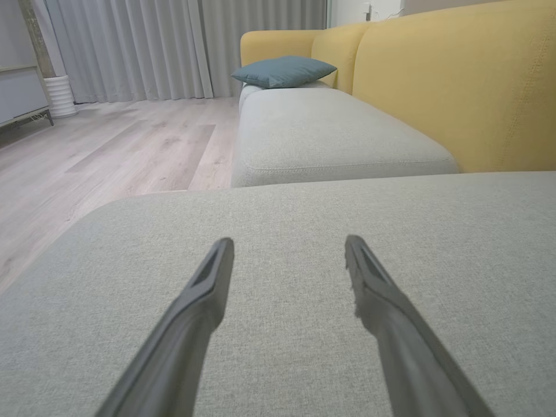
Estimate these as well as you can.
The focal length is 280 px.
**Give the pixel coordinates of the white ribbed pot.**
(59, 96)

**Give a pixel on a yellow backrest, and its distance along the optical axis in cm.**
(496, 86), 61.0 centimeters

**Next: the spot at pixel (501, 193) or the spot at pixel (239, 392), which is closer to the camera?**
The spot at pixel (239, 392).

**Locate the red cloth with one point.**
I can't answer that: there isn't a red cloth in the photo.

